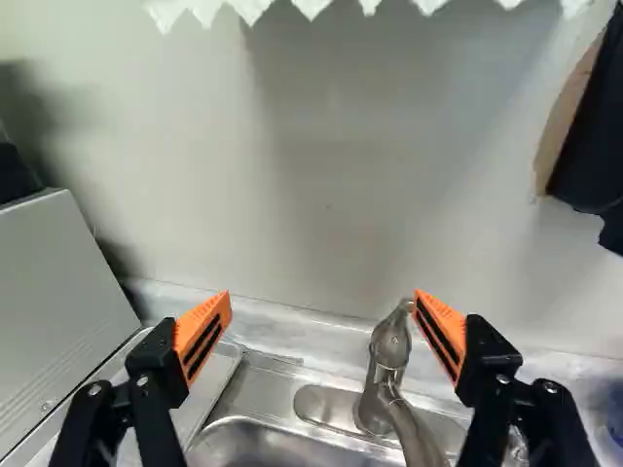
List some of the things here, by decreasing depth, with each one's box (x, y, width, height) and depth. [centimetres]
stainless steel sink: [187, 352, 282, 115], 36.2 cm
metal faucet: [355, 299, 95, 168], 25.1 cm

